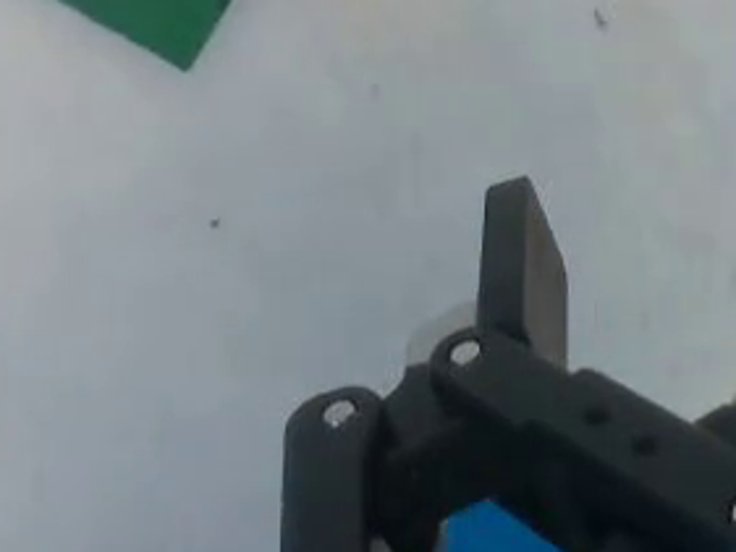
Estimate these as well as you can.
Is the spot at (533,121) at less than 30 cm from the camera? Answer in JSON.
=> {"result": false}
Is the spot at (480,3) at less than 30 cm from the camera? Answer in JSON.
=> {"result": false}
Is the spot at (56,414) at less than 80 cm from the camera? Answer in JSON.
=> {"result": true}
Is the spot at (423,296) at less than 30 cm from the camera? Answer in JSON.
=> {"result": false}
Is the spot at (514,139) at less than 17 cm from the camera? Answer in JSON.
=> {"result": false}
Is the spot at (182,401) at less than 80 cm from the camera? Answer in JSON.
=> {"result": true}
